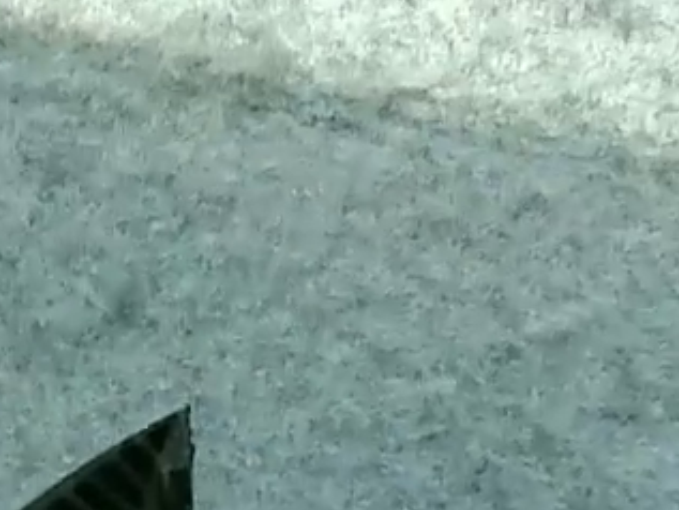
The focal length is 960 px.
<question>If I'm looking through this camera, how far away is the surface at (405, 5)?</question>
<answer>around 208 mm</answer>
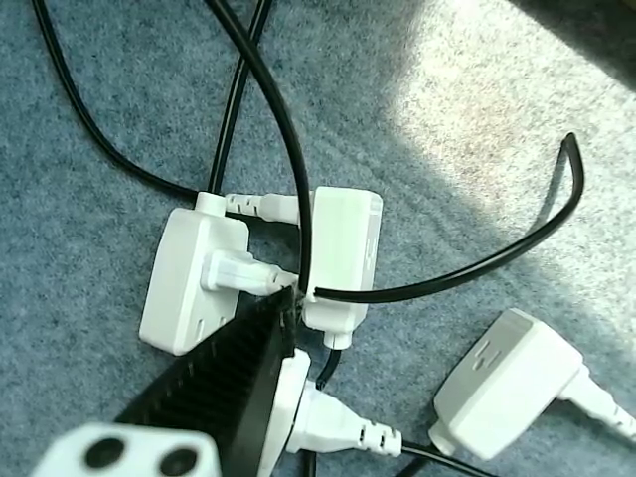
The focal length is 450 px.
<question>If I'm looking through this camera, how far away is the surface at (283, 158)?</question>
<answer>around 174 mm</answer>
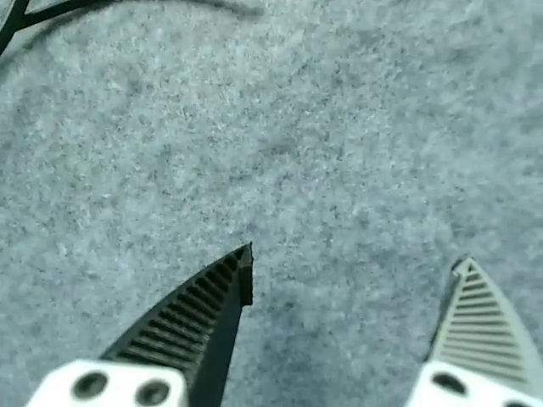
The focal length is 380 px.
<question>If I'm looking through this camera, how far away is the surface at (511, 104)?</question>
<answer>around 114 mm</answer>
